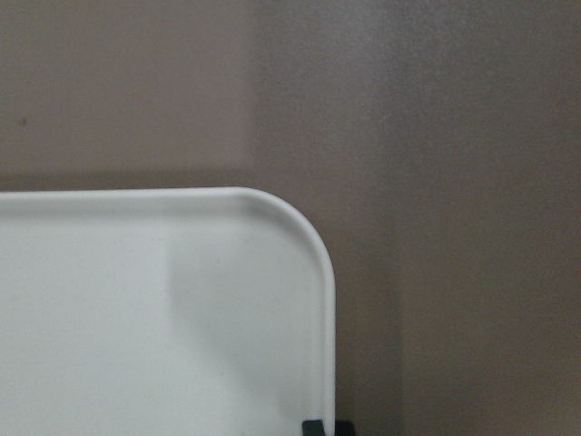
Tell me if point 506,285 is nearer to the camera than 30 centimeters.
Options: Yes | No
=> Yes
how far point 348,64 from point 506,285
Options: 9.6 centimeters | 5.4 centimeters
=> 9.6 centimeters
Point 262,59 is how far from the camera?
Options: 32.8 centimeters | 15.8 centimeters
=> 15.8 centimeters
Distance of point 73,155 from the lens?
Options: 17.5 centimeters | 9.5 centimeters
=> 17.5 centimeters
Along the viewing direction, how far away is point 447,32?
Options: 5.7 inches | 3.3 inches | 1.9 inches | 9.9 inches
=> 5.7 inches
